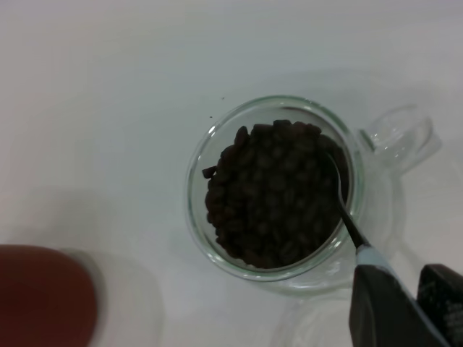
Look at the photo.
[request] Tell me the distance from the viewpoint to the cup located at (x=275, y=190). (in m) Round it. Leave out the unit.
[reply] 0.21
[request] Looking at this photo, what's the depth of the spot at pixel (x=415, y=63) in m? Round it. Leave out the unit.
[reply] 0.27
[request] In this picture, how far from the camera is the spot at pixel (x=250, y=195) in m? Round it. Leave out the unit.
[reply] 0.21
